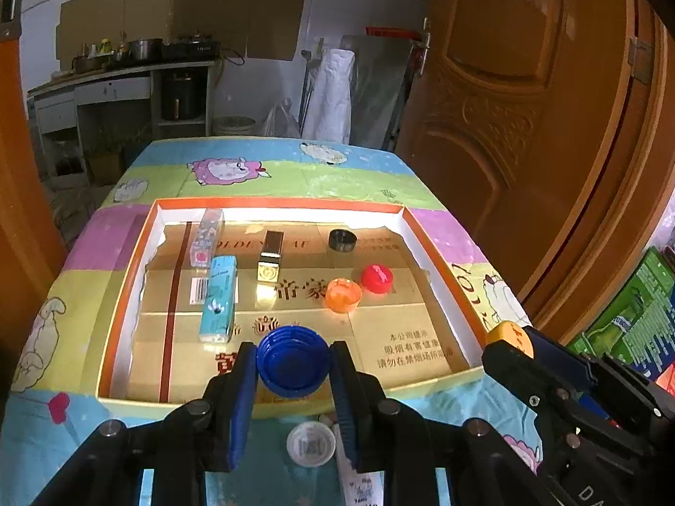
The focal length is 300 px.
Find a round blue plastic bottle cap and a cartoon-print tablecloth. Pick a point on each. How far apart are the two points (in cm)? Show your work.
Round blue plastic bottle cap: at (294, 366), depth ≈ 12.5 cm
Cartoon-print tablecloth: at (250, 167), depth ≈ 45.6 cm
Offset in the image plane ≈ 22.2 cm
Depth offset = 45.6 - 12.5 = 33.1 cm
Distance = √(offset in the image plane² + depth offset²) = √(22.2² + 33.1²) = 39.9 cm
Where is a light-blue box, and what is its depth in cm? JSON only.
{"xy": [218, 306], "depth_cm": 22.6}
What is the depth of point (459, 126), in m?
0.715
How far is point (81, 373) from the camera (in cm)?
17.7
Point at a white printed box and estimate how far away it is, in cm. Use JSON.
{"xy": [364, 497], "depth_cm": 14.1}
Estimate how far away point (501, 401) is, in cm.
20.3
